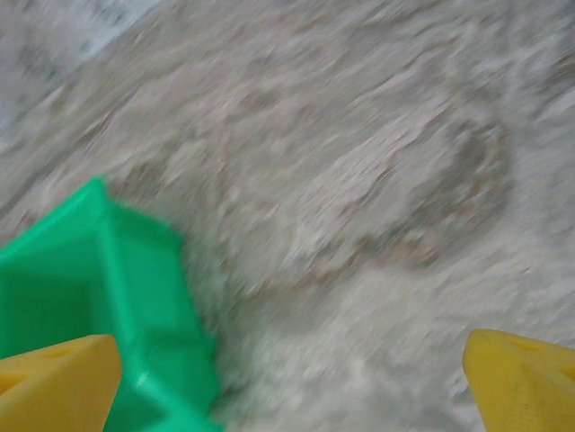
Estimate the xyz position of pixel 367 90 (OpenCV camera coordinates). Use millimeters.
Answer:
(60, -96, 268)

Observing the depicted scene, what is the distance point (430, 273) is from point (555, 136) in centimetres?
11.0

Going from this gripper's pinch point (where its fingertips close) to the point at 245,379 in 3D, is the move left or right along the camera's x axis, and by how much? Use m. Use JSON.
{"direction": "left", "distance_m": 0.030}

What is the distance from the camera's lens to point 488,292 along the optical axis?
0.20 metres

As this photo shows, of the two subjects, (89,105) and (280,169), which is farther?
(89,105)

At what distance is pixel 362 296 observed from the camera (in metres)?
0.22

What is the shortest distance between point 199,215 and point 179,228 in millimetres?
22

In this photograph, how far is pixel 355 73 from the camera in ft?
0.91

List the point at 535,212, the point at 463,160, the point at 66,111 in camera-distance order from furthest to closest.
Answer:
the point at 66,111 → the point at 463,160 → the point at 535,212

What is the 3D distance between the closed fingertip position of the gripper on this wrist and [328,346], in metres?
0.14

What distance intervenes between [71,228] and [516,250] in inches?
11.82

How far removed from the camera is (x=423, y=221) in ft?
0.73

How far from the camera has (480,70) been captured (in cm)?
23.7

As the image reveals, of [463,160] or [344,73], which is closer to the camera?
[463,160]

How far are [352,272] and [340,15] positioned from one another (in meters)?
0.22

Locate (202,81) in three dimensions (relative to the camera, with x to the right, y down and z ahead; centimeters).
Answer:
(-8.6, -13.4, 34.8)

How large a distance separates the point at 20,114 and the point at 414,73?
50.8 cm

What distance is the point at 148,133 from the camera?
0.36 m

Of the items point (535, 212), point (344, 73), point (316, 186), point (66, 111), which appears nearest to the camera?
point (535, 212)

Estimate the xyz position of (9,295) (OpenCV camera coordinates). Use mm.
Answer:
(-196, 56, 244)

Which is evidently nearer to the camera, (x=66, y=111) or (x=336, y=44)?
(x=336, y=44)

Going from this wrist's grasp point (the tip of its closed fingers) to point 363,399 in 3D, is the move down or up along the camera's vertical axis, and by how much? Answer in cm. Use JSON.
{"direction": "down", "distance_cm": 7.2}

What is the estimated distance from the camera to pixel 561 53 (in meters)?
0.22

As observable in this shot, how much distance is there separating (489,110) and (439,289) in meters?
0.12

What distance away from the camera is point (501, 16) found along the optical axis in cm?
24.3

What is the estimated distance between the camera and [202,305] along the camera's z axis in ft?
0.88

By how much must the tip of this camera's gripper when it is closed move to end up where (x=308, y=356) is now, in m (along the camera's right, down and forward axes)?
(0.012, 0.055, 0.132)
